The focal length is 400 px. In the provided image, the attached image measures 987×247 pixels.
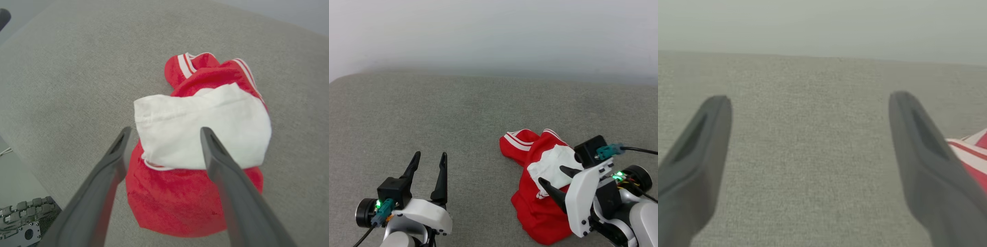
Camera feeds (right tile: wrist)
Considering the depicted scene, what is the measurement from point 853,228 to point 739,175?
0.090 m

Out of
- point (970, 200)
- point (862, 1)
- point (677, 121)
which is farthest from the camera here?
point (862, 1)

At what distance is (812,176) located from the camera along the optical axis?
11.84 inches

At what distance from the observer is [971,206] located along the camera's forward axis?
7.2cm

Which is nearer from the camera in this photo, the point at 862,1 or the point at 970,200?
the point at 970,200

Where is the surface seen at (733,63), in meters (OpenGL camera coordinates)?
(-0.101, 0.069, -0.446)

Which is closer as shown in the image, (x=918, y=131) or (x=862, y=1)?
(x=918, y=131)

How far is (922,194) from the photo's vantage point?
0.082m

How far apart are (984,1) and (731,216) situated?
552 mm

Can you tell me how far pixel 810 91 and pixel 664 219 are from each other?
0.335 meters

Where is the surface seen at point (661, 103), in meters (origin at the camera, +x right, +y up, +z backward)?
(-0.146, 0.018, -0.362)

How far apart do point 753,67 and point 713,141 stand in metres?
0.367

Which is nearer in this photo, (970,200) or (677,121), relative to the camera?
(970,200)

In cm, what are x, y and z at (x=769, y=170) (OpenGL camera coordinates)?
(-4.0, -3.4, -30.1)

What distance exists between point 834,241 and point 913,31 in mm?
480

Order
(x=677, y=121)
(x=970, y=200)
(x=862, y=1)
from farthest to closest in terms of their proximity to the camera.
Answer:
(x=862, y=1)
(x=677, y=121)
(x=970, y=200)

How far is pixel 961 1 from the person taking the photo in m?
0.628

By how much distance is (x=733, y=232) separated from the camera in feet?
0.844

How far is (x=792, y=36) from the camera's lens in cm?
64.8

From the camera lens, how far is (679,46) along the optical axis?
64.8cm

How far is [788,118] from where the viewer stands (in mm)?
357

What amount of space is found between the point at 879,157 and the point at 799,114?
3.34 inches

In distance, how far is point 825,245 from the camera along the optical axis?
255 millimetres
